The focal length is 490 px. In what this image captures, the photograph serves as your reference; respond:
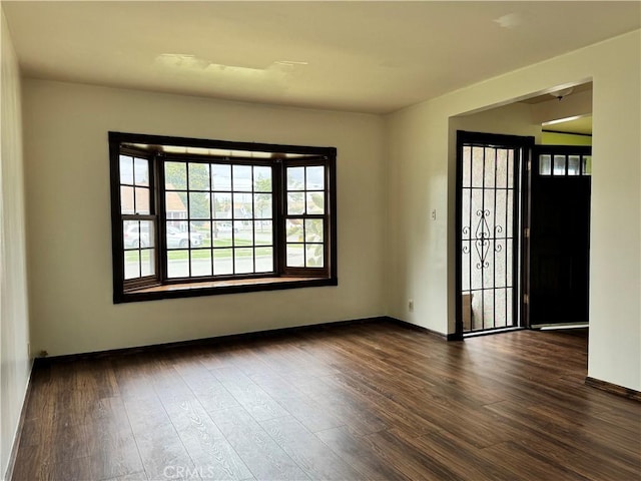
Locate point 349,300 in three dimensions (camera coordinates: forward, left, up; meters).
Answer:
(5.94, -0.35, -0.72)

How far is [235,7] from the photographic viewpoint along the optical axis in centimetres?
288

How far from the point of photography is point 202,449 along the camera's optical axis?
109 inches

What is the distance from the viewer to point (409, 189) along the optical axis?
570 centimetres

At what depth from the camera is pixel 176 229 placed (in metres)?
5.32

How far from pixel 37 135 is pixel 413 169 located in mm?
3807

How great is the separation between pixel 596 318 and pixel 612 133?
1369 millimetres

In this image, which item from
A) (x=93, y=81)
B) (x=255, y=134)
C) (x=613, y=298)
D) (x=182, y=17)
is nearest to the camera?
(x=182, y=17)

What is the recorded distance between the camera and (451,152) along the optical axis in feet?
16.7

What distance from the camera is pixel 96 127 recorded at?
459 centimetres

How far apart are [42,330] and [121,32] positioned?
2763mm

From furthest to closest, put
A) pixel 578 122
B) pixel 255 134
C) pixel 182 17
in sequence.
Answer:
pixel 578 122 → pixel 255 134 → pixel 182 17

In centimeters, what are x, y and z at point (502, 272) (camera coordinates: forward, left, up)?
(570, -212, -37)

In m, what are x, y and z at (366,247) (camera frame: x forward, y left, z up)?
(6.01, -0.56, -0.08)

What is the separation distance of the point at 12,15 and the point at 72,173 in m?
1.76

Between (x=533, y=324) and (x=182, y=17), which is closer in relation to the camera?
(x=182, y=17)

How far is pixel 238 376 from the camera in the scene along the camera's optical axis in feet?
13.4

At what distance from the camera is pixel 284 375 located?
13.4 feet

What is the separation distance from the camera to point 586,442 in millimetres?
2809

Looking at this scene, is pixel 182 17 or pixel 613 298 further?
pixel 613 298

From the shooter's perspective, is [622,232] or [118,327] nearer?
[622,232]

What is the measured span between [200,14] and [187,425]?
2.56m

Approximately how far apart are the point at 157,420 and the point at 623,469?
271 centimetres
